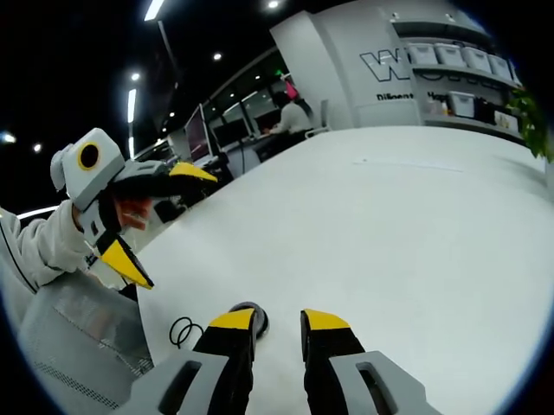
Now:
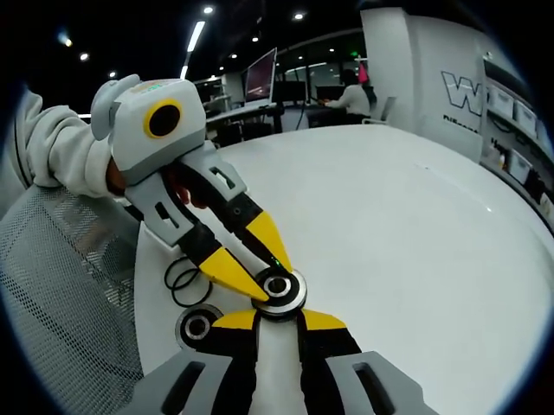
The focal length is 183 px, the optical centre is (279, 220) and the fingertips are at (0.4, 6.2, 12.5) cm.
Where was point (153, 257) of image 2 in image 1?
[153, 318]
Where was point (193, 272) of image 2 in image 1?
[189, 327]
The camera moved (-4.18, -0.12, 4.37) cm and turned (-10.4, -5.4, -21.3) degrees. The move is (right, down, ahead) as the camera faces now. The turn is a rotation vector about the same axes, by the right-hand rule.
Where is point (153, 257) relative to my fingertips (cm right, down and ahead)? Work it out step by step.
Match in image 1: (153, 318)
Lens distortion: too large to triangulate
Depth ≈ 18.2 cm
Right of the camera ≈ -15.3 cm
Down from the camera ≈ 4.5 cm
Offset = (right, down, depth) - fingertips = (-15.3, 4.5, 18.2) - (0.4, 6.2, 12.5) = (-15.7, -1.7, 5.7) cm
Is that point where the fingertips would close? no
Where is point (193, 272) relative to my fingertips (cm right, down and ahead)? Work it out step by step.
Match in image 1: (189, 327)
Lens distortion: too large to triangulate
Depth ≈ 16.3 cm
Right of the camera ≈ -8.5 cm
Down from the camera ≈ 5.2 cm
Offset = (right, down, depth) - fingertips = (-8.5, 5.2, 16.3) - (0.4, 6.2, 12.5) = (-8.9, -1.0, 3.8) cm
Is that point where the fingertips would close? no
